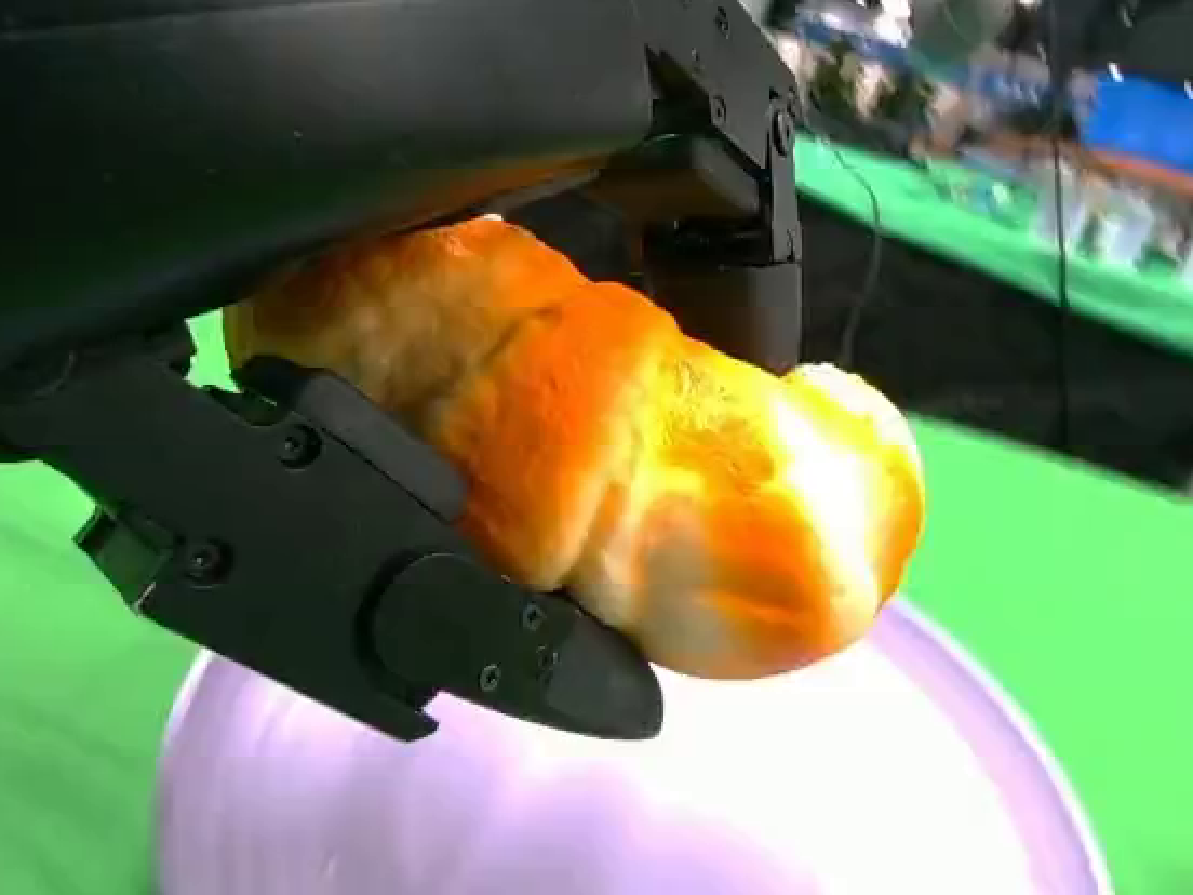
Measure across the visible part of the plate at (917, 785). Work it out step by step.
True size: about 18.3 cm
Opposite edges: (165, 747), (1042, 747)
Size in the image = 1042 - 165 = 877 px
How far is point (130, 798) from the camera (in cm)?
16.3
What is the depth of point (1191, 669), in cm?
31.8
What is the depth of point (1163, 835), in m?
0.229
